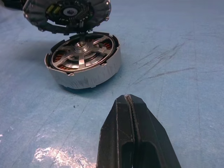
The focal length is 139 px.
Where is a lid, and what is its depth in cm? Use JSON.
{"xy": [66, 12], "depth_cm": 16.1}
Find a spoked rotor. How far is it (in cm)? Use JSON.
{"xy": [81, 52], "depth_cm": 17.1}
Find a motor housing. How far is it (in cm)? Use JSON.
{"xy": [87, 79], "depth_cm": 15.3}
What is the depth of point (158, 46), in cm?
21.9
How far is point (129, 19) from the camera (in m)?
0.312
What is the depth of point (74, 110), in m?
0.152
